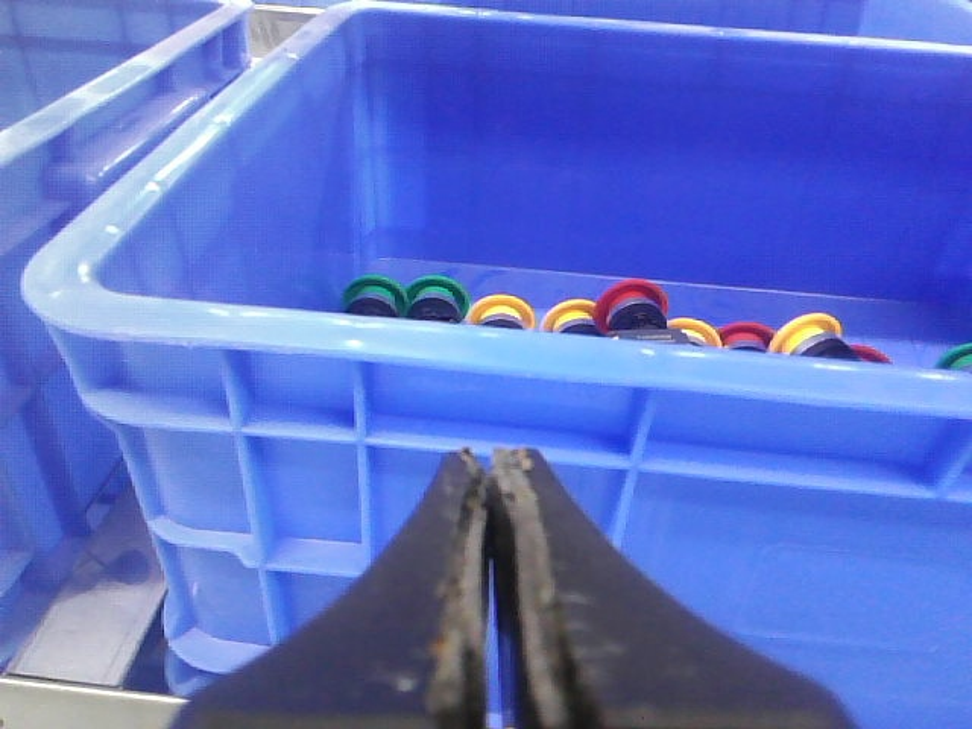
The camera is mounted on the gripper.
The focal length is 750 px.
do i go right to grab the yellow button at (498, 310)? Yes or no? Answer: yes
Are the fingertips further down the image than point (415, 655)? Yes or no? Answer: no
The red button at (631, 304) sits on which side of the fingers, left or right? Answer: right
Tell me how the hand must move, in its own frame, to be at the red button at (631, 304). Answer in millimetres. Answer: right by 78 millimetres, down by 48 millimetres, forward by 267 millimetres
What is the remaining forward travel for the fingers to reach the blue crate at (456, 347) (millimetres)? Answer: ~52 millimetres
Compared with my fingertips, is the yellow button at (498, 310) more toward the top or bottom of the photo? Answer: top
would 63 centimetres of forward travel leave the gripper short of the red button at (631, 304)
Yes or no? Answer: no
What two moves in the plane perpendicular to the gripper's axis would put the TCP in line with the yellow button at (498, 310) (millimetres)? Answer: right by 11 millimetres, down by 59 millimetres
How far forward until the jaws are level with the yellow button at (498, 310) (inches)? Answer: ~11.4 inches
